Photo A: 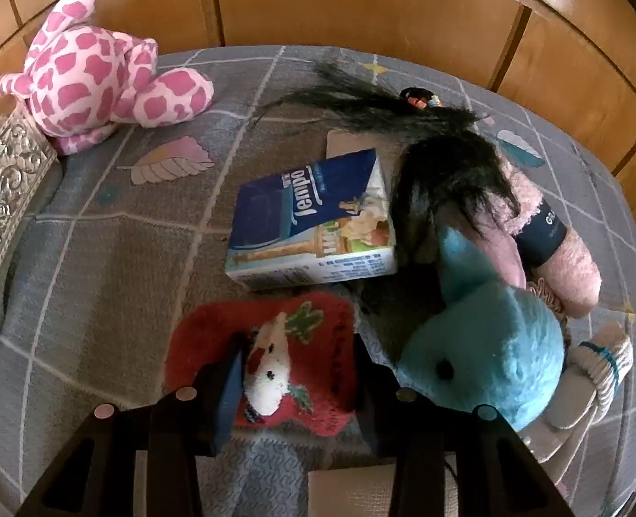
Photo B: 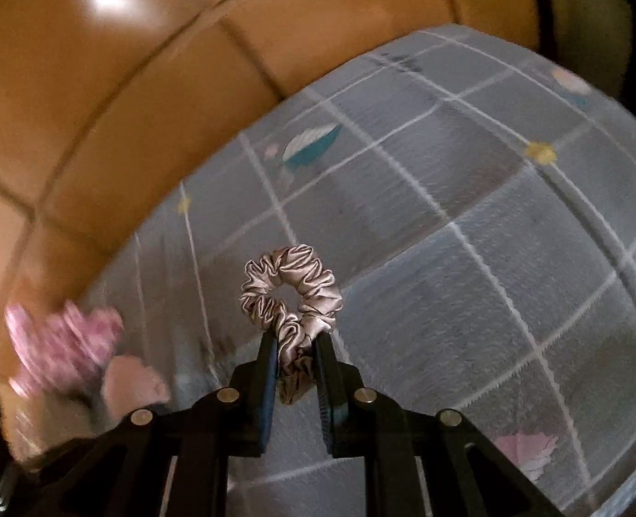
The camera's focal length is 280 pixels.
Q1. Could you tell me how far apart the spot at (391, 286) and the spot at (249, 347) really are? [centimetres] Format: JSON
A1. {"result_cm": 11.3}

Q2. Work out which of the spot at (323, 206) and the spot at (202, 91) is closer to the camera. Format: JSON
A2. {"result": "spot at (323, 206)"}

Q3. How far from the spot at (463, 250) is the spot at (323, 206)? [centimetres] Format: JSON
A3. {"result_cm": 11.6}

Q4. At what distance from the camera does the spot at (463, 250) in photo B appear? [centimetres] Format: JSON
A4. {"result_cm": 16.4}

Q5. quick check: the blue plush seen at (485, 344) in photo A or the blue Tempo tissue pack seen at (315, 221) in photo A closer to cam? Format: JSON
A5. {"result": "blue plush"}

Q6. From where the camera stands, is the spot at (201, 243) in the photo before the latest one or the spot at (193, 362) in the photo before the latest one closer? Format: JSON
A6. {"result": "spot at (193, 362) in the photo before the latest one"}

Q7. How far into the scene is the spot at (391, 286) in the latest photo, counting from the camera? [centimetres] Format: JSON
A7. {"result_cm": 17.6}

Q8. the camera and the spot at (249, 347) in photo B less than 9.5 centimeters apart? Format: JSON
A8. {"result": false}

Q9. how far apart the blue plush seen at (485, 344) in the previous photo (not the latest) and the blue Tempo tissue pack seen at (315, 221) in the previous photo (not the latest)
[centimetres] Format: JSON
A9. {"result_cm": 8.0}

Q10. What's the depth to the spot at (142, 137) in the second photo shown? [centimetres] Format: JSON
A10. {"result_cm": 29.6}

